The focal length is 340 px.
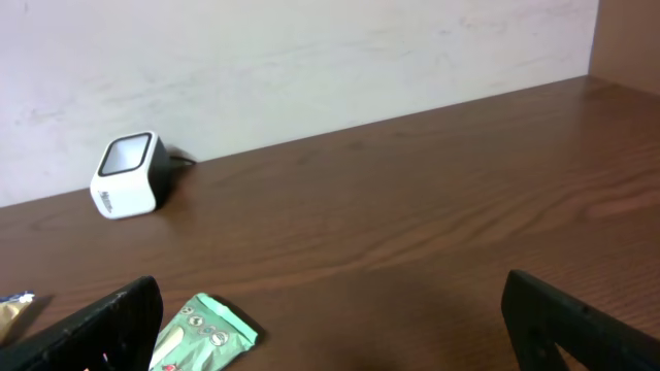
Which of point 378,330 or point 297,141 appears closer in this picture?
point 378,330

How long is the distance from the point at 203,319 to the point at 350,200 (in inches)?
8.23

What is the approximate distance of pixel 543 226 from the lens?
1.022ft

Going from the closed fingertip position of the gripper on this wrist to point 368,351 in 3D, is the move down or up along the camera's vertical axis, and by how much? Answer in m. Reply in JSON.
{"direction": "down", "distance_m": 0.088}

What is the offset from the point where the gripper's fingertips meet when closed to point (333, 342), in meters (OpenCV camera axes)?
(0.005, 0.087, 0.160)

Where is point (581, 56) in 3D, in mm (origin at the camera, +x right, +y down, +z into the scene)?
(437, -220, 569)

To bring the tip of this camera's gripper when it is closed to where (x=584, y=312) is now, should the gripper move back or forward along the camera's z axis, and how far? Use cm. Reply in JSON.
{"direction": "back", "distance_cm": 2.5}

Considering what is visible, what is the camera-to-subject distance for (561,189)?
35.0 cm

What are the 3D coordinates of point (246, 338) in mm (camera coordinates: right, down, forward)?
(-63, 122, 263)

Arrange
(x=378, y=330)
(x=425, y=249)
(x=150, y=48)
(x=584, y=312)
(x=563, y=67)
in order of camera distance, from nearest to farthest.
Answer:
(x=584, y=312) < (x=378, y=330) < (x=425, y=249) < (x=150, y=48) < (x=563, y=67)

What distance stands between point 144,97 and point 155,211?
0.190 metres

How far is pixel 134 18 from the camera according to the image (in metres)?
0.476

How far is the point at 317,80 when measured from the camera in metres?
0.545

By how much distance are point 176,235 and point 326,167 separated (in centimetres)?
22.0

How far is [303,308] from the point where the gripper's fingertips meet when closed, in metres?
0.206

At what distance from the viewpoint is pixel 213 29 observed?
492 mm

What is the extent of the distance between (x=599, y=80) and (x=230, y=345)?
68.5 centimetres

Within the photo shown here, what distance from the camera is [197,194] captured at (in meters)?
0.502

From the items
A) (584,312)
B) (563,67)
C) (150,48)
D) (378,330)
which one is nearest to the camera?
(584,312)

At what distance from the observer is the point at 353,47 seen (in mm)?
524

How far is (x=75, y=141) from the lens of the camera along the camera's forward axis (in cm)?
55.9

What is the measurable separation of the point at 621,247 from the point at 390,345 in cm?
21.1

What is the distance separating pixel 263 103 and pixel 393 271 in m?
0.370

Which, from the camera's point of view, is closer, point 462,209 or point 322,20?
point 462,209

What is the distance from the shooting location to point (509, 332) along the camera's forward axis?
0.094 m

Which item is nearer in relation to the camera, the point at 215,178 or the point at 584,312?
the point at 584,312

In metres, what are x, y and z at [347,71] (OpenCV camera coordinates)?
(0.032, -0.182, 0.542)
